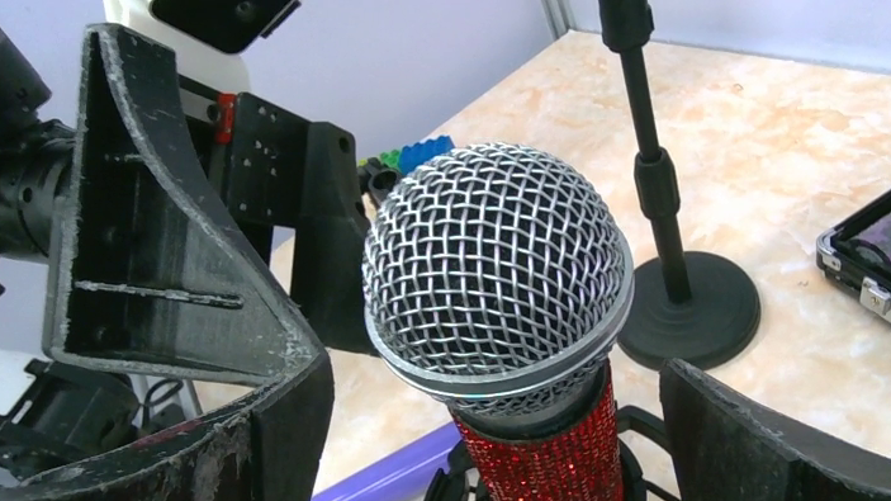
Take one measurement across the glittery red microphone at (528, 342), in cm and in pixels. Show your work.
Actual size ≈ 4.1 cm
Edges: (443, 402), (632, 271)
Size in the image = √((632 − 443)² + (402 − 271)²) = 230 px
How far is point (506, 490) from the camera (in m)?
0.133
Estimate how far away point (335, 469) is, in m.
0.444
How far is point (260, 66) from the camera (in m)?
0.661
